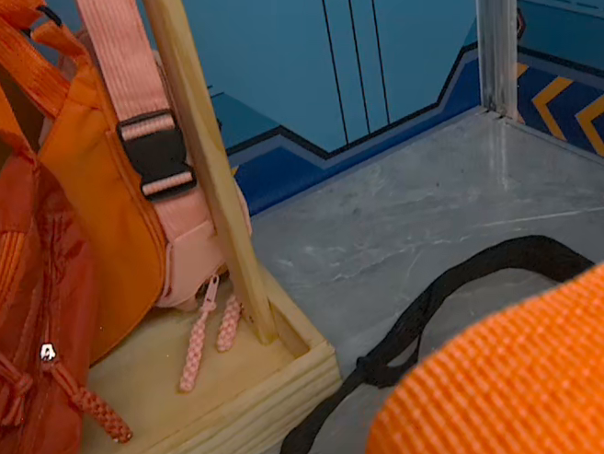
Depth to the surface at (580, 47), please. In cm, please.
77.6 centimetres
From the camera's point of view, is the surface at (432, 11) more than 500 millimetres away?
yes
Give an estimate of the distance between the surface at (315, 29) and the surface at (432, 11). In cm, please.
18.9 centimetres
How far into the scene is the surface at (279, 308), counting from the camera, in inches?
22.1 inches
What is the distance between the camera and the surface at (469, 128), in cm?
85.4 centimetres
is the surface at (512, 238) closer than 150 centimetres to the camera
yes
